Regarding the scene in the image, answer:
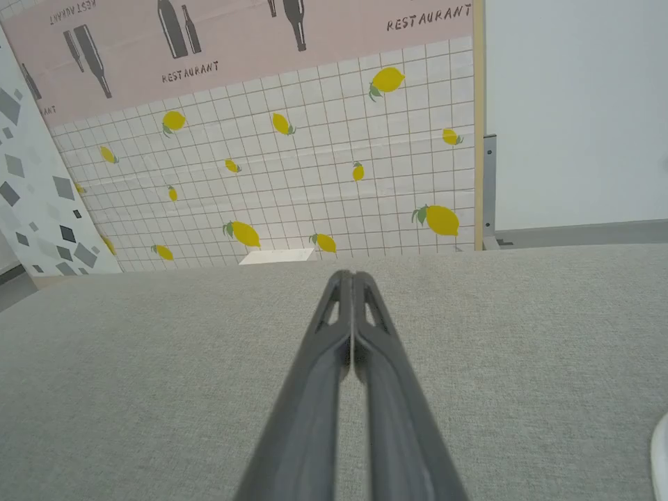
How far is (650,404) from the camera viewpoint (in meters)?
0.194

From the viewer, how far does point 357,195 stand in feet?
3.044

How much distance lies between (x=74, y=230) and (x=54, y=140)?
0.332 metres

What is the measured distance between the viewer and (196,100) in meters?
0.910

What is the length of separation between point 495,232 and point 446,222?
0.872ft

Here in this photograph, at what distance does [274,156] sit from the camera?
934 millimetres

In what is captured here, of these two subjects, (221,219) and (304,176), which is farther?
(221,219)

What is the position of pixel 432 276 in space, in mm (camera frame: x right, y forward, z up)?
(108, 373, -28)

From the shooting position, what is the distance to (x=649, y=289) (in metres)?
0.286

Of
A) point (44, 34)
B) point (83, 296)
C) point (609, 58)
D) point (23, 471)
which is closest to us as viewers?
point (23, 471)

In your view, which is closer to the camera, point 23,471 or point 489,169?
point 23,471

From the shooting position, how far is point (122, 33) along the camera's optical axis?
0.867 m

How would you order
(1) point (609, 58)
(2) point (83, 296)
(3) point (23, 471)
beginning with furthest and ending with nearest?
1. (1) point (609, 58)
2. (2) point (83, 296)
3. (3) point (23, 471)

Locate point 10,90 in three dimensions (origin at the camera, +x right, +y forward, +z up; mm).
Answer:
(-1002, 1025, 498)

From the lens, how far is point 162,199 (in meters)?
1.089

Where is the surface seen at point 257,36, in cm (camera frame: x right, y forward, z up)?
(-17.9, 80.2, 50.7)

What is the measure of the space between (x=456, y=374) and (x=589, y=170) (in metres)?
0.977

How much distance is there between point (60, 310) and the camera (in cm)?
47.4

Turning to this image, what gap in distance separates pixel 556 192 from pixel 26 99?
1.624 meters

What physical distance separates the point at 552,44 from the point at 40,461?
3.803ft

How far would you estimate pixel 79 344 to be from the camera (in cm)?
37.8

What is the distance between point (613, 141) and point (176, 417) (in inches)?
44.97
